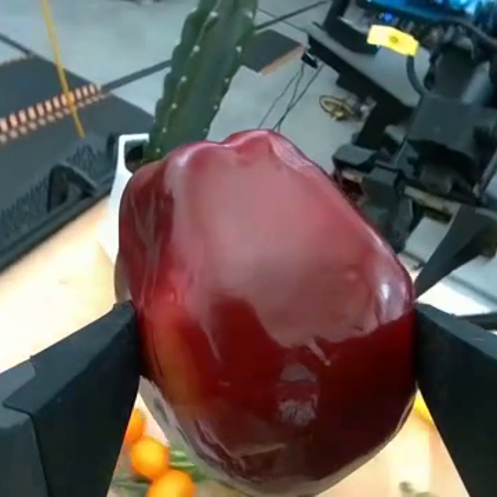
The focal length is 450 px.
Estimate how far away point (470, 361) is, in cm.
8.1
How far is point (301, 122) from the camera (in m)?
3.287
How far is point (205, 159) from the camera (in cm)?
9.3
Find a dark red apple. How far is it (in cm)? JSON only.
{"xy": [264, 311], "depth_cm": 8.3}
